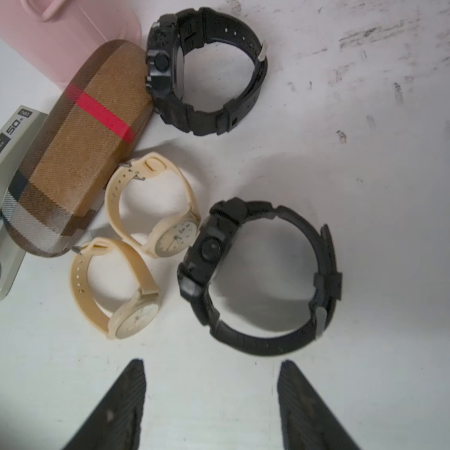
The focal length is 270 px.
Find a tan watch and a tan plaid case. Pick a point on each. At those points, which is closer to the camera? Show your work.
Tan watch: pixel (136, 313), depth: about 15.5 cm
Tan plaid case: pixel (97, 120), depth: about 17.9 cm
Compare the depths: 15.5 < 17.9
Answer: tan watch
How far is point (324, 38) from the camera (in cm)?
18.0
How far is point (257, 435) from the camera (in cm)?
14.9
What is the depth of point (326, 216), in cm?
15.9
